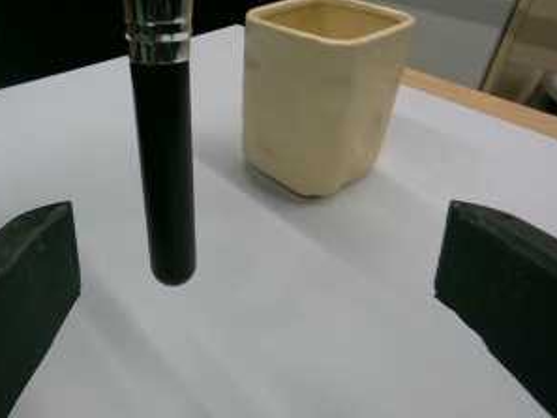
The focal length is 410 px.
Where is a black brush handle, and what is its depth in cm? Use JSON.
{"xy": [160, 81], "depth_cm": 10.7}
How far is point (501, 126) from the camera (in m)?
0.355
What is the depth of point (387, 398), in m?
0.175
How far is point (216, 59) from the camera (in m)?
0.483
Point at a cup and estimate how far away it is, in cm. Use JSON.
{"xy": [327, 42], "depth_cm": 20.7}
